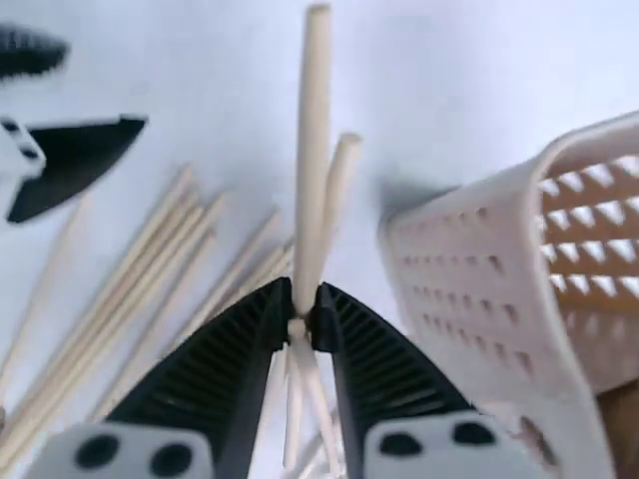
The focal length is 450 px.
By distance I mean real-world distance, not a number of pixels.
distance from the spot at pixel (310,317) to the spot at pixel (137,236) is roughly 6 inches
distance from the spot at pixel (115,37) to the spot at pixel (46,174) is roughly 5 inches
distance from the spot at pixel (136,419) to the spot at pixel (259,243) is roughly 7 inches
Along the camera's viewing axis, the spot at pixel (137,236) is 10 inches out.
The distance between the lens and the spot at pixel (230,55) is 10 inches.
For the spot at pixel (136,419) versus the spot at pixel (46,174), closer to the camera is the spot at pixel (136,419).
The spot at pixel (310,317) appears at a camera distance of 5 inches.
